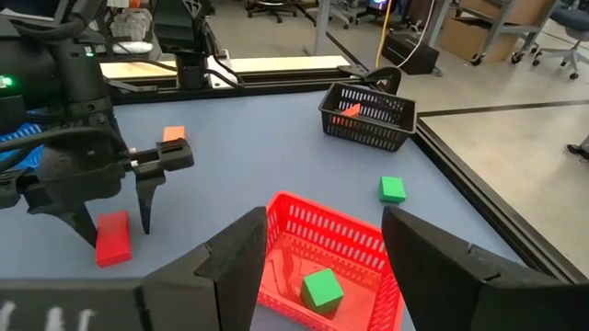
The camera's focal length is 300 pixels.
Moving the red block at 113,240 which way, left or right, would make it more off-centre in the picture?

Left.

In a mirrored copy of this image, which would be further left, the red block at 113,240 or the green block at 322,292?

The green block.

